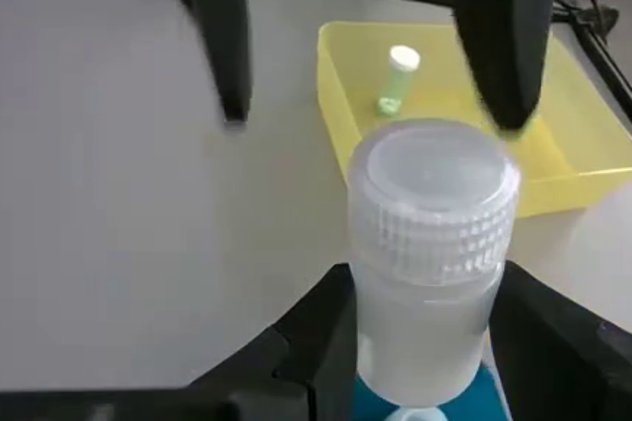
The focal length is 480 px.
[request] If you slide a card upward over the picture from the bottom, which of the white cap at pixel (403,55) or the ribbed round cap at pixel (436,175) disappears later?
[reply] The white cap.
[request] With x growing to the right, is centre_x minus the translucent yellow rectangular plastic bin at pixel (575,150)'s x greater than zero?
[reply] No.
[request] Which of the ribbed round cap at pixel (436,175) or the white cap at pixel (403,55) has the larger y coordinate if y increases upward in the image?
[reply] The white cap.
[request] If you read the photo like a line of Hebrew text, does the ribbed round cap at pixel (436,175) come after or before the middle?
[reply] Before.
